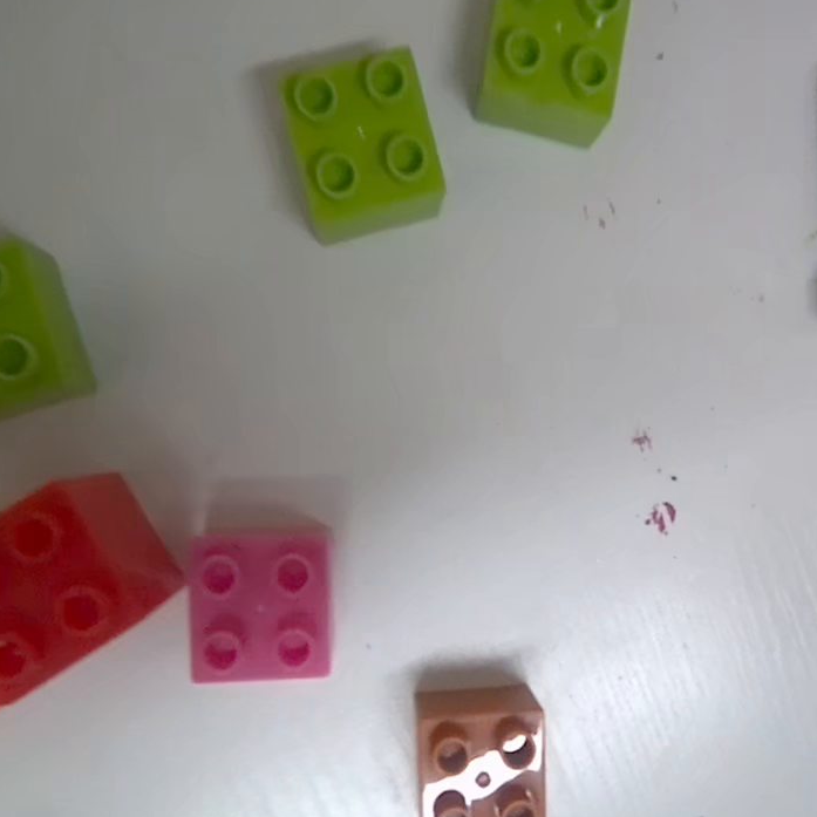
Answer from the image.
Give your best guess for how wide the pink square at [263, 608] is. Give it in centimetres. 3.1
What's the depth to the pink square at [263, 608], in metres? 0.181
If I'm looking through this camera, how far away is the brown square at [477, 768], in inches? 7.6
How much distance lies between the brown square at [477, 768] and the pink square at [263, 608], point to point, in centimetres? 6.3
